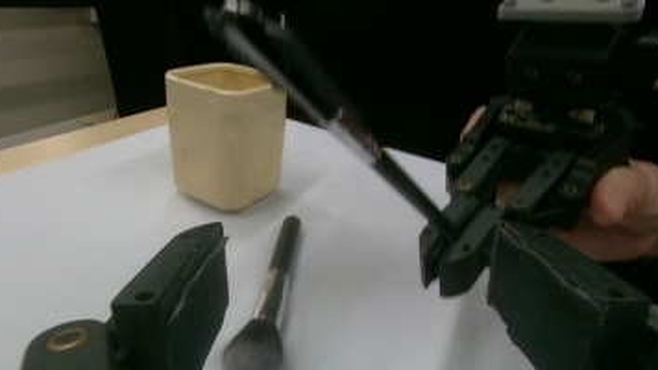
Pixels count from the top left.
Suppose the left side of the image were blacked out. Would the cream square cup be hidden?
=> yes
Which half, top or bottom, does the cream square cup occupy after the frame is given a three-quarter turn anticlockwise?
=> top
